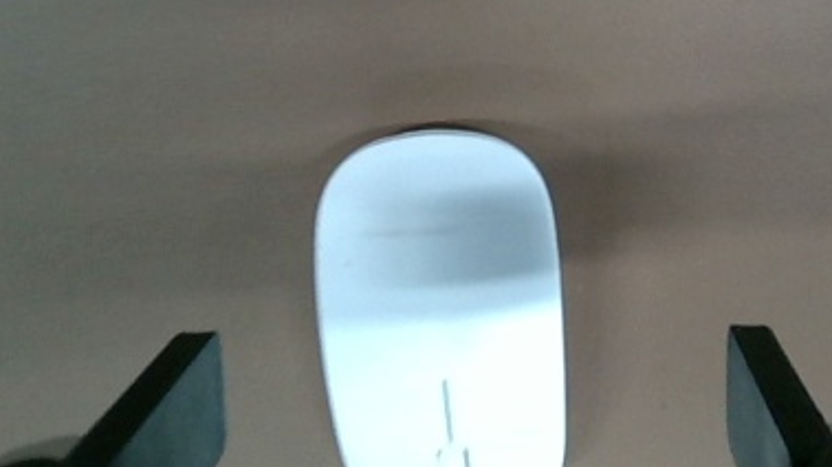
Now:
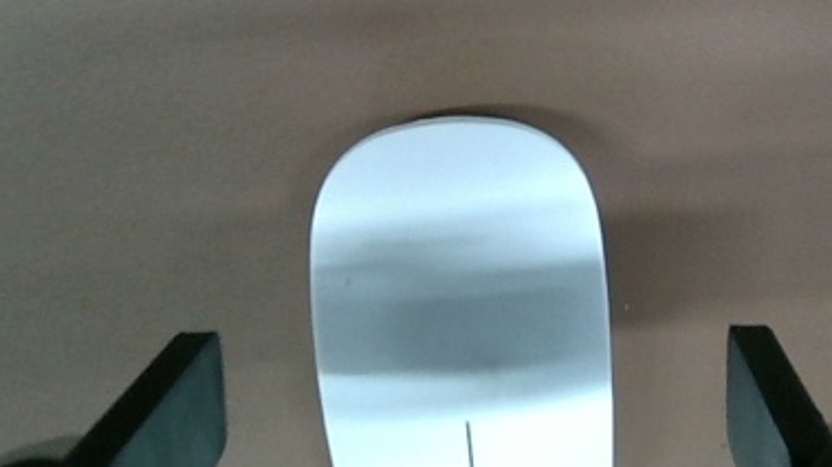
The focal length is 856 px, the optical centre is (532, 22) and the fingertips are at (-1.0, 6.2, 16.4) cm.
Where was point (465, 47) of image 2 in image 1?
[446, 71]
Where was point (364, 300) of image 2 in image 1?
[361, 281]
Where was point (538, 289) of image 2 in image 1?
[504, 274]
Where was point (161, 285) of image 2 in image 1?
[172, 245]
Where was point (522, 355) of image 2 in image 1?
[493, 331]
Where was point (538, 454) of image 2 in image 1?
[504, 408]
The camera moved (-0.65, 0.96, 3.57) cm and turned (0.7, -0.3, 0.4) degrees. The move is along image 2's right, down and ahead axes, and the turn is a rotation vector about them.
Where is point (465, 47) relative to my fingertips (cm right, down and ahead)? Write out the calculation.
In image 1: (446, 71)
Lens distortion: small
Corrected for the turn = (446, 71) rotated by (-0.7, 0.3, -0.4) degrees = (451, 82)
Shift in y = 82 - 47 = 35 px
Pixels from centre = 82 - 22 = 60 px
Depth = (focal length * move down - pixels from centre * move ahead) / shift = (856 * 0.96 - 60 * 3.57) / 35 = (821.76 - 214.2) / 35 = 607.56 / 35 = 17.4 cm
Right of the camera = (x - centre x) * depth / focal length = (465 - 532) * 17.4 / 856 = -1.4 cm
Down from the camera = (y - centre y) * depth / focal length = (47 - 22) * 17.4 / 856 = 0.5 cm
Offset = (right, down, depth) - fingertips = (-1.4, 0.5, 17.4) - (-1.0, 6.2, 16.4) = (-0.4, -5.7, 1.0) cm
Between the fingers? no
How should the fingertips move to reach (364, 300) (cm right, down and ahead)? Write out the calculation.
In image 1: (361, 281)
Lens distortion: small
Corrected for the turn = (361, 281) rotated by (-0.7, 0.3, -0.4) degrees = (367, 293)
Shift in y = 293 - 300 = -7 px, too small to triangulate
Estimated depth: about 16.8 cm
Right of the camera = (x - centre x) * depth / focal length = (364 - 532) * 16.8 / 856 = -3.3 cm
Down from the camera = (y - centre y) * depth / focal length = (300 - 22) * 16.8 / 856 = 5.5 cm
Offset = (right, down, depth) - fingertips = (-3.3, 5.5, 16.8) - (-1.0, 6.2, 16.4) = (-2.3, -0.7, 0.4) cm
Between the fingers? maybe
